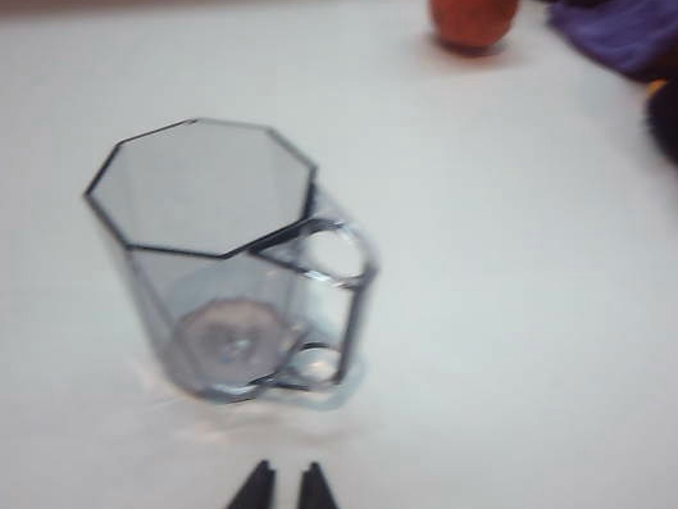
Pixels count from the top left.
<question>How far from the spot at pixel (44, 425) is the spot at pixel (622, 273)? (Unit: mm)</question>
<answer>I'd say 307 millimetres.</answer>
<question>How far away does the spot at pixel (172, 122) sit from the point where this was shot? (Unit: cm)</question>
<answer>Somewhere near 41.3 centimetres.</answer>
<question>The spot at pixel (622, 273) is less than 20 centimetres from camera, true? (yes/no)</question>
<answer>No.</answer>
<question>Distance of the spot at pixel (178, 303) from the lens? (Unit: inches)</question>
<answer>Looks like 8.2 inches.</answer>
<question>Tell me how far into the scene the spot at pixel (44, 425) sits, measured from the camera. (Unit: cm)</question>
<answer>Close to 25.1 centimetres.</answer>
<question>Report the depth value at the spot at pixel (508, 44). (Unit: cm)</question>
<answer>Looks like 53.2 centimetres.</answer>
